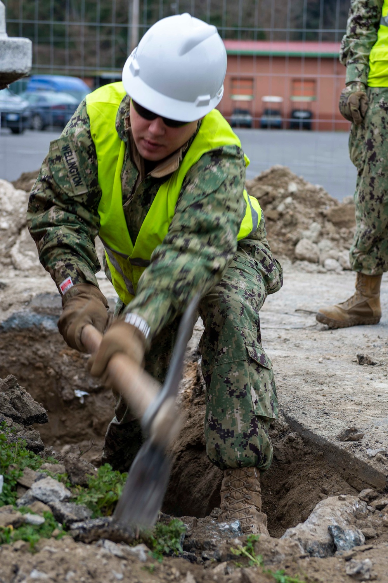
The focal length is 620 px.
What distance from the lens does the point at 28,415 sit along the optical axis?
9.14 feet

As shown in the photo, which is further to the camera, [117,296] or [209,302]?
[117,296]

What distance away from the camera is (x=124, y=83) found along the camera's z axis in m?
2.23

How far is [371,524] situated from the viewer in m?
2.14

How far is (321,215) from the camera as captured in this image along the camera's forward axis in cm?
655

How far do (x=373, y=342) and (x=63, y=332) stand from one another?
91.2 inches

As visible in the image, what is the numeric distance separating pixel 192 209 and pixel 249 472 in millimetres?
980

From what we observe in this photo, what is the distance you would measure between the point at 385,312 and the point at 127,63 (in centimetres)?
289

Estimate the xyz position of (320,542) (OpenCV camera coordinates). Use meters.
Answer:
(0.41, 0.82, 2.03)

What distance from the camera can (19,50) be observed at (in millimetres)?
2979

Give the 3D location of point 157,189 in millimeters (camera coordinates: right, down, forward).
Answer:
(-136, -382, 2334)

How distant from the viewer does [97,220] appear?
2.44m

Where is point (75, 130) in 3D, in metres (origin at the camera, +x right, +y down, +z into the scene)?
(-0.44, -0.60, 2.33)

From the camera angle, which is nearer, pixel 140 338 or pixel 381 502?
pixel 140 338

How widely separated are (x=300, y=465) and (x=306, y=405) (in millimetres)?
349

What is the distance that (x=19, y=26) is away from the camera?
8.28m

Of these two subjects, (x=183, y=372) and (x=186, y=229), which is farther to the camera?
(x=183, y=372)

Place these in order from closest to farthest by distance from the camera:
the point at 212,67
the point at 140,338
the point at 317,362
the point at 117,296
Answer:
the point at 140,338 < the point at 212,67 < the point at 317,362 < the point at 117,296

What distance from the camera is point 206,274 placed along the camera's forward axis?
196cm

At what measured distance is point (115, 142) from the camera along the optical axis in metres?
2.32

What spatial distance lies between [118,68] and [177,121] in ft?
23.1

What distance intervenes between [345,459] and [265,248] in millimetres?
969

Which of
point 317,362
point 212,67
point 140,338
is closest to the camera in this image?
point 140,338
